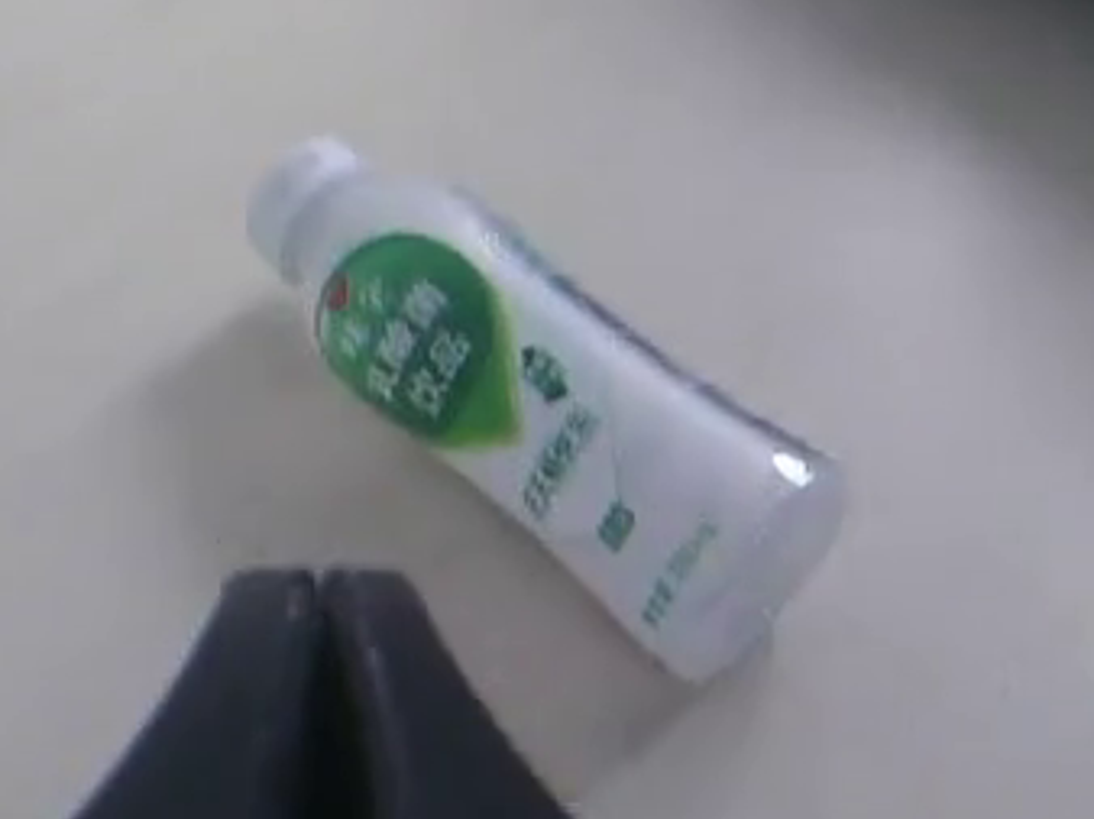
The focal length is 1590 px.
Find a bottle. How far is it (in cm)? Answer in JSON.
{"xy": [535, 403], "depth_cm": 39.0}
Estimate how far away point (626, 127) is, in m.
0.538
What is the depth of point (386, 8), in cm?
58.1
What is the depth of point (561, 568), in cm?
41.7
